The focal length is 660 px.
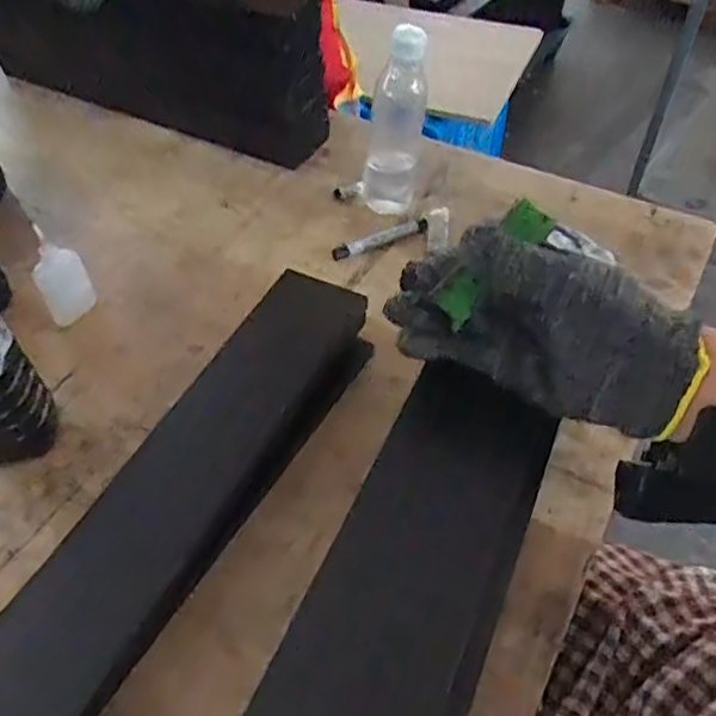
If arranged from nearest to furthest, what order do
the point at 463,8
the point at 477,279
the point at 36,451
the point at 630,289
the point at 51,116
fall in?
the point at 630,289
the point at 477,279
the point at 36,451
the point at 51,116
the point at 463,8

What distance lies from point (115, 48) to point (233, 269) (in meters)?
0.353

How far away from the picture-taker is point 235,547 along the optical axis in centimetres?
49.6

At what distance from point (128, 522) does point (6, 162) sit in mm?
528

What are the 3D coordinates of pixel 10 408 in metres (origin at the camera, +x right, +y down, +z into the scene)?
(-0.259, 0.038, 0.494)

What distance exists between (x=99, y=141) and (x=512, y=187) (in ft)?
1.580

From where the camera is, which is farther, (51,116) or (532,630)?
(51,116)

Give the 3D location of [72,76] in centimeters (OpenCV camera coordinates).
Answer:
(-37.3, -36.6, 86.6)

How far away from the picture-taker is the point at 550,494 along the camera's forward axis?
19.63 inches

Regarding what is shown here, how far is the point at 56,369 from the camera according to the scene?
1.957ft

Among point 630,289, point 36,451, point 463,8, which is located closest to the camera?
point 630,289

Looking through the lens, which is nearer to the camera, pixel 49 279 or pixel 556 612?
pixel 556 612

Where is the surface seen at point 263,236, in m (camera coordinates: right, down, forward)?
(-0.098, -0.125, 0.686)

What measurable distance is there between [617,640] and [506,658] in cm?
9.1

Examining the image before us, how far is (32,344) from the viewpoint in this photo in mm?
625

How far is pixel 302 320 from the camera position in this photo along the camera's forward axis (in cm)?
54.9

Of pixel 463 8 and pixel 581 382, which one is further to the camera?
pixel 463 8

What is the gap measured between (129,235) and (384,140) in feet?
0.912

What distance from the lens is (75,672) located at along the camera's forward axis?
42.8 centimetres

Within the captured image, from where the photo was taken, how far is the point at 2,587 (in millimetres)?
465

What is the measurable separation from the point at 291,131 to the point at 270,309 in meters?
0.292

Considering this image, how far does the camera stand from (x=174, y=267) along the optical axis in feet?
2.151

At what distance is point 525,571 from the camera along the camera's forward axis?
0.467 metres
